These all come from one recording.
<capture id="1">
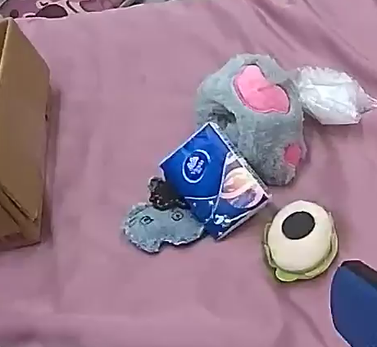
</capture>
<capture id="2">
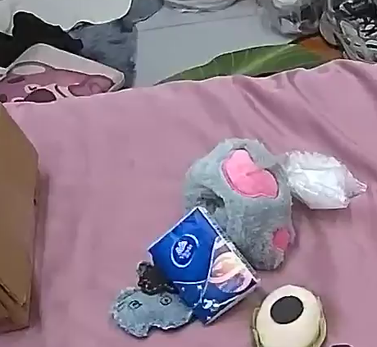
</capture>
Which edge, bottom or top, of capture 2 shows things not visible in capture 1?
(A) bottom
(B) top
B

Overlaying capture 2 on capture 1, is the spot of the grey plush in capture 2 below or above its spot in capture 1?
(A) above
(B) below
B

